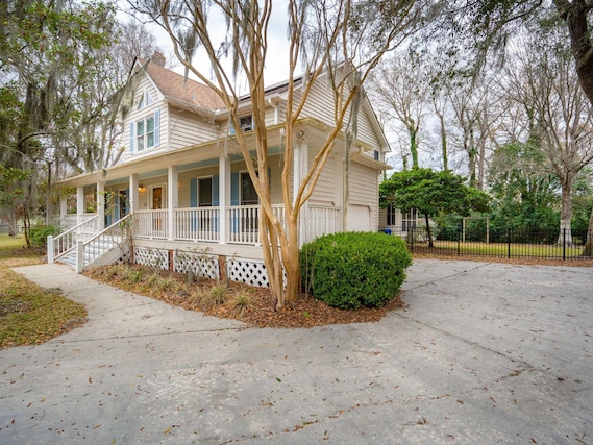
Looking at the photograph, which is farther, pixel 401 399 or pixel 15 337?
pixel 15 337

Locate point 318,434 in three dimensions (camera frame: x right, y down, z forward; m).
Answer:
(0.16, 1.57, 2.20)

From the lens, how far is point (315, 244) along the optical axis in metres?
5.55

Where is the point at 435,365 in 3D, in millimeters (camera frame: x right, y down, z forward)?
(1509, 1557, 3270)

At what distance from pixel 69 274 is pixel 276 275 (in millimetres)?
7171

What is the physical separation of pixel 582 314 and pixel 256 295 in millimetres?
5546

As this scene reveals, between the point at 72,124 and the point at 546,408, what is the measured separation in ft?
33.8

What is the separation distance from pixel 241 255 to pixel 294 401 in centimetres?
462

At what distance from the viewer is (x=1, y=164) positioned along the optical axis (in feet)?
14.5

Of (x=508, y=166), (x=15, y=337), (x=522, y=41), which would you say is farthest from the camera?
(x=508, y=166)

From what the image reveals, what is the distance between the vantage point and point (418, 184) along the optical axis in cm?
1261

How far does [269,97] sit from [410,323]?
8693 mm

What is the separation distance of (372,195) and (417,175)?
2123 millimetres

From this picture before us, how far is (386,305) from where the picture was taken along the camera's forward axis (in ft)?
17.6

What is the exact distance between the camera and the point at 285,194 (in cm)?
499

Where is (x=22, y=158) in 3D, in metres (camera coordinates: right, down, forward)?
(-5.15, -1.19, 5.41)

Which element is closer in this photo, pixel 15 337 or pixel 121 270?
pixel 15 337

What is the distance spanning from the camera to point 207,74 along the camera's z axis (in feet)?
17.7

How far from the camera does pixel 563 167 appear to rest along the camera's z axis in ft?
52.1

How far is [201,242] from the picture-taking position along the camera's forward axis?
7.93 meters

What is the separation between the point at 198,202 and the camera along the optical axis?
1104 centimetres

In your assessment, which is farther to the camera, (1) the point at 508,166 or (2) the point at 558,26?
(1) the point at 508,166

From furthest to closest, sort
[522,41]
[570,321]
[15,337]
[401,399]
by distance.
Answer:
[522,41] → [570,321] → [15,337] → [401,399]
